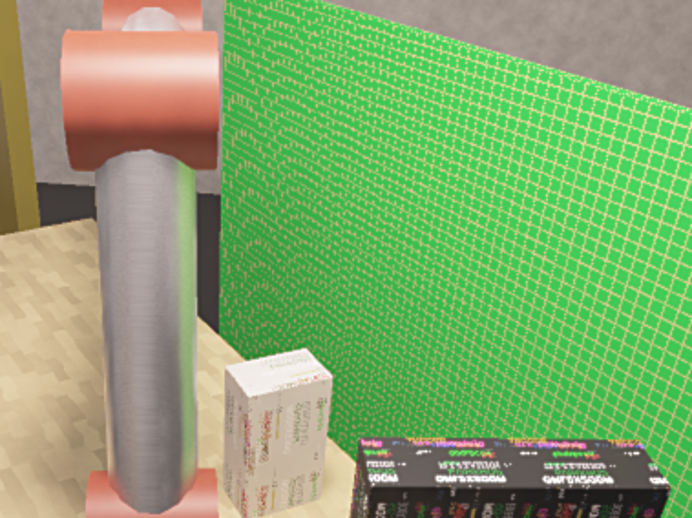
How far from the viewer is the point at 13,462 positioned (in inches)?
38.20

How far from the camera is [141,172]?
2.160 feet

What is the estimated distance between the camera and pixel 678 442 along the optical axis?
103.0 centimetres

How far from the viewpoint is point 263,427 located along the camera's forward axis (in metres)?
0.877

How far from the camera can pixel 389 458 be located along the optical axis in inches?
23.06

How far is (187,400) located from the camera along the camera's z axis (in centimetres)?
71.3

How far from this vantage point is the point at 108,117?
636 millimetres

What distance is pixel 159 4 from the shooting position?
103.1cm
